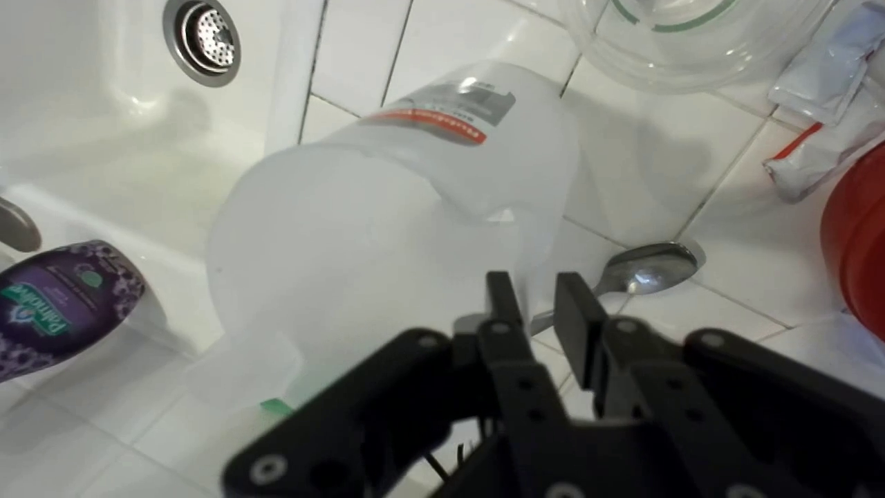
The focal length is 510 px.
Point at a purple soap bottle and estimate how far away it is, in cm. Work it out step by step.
Pixel: (63, 305)
Edge pixels: (47, 252), (78, 352)
Size in pixels = √((78 - 47)² + (352 - 252)²) = 105 px
True size ≈ 10.5 cm
Depth = focal length · true size / size in pixels = 510 · 10.5 / 105 = 51.0 cm
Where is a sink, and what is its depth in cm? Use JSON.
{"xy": [139, 153], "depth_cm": 65.3}
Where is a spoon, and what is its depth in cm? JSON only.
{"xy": [650, 266], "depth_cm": 33.2}
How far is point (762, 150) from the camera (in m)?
0.30
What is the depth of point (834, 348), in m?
0.33
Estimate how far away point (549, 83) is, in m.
0.32
